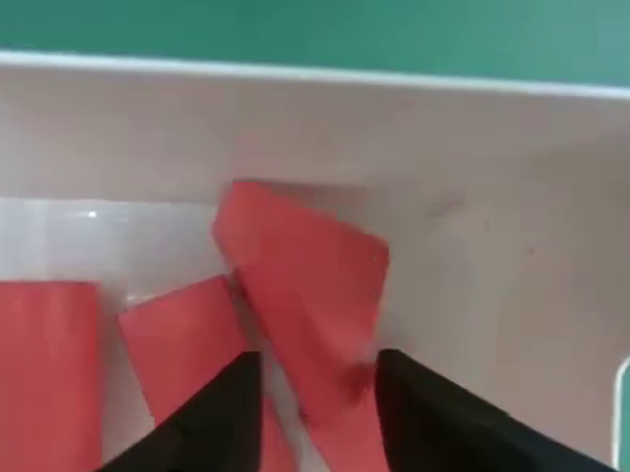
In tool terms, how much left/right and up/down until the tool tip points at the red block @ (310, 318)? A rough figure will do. Left: 4 mm, up: 6 mm.
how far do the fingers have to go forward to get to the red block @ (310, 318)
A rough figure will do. 18 mm.
